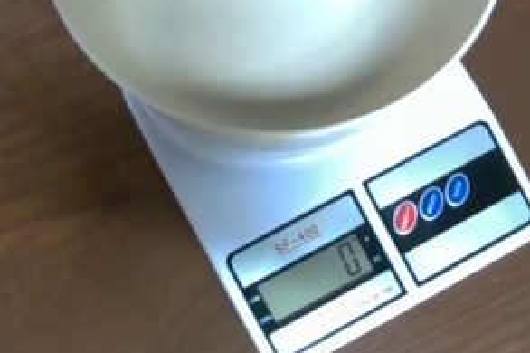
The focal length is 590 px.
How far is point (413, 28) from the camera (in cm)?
25.5
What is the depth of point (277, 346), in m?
0.269
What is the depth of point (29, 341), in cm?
28.4
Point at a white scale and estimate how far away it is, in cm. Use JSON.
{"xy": [346, 221], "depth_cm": 27.4}
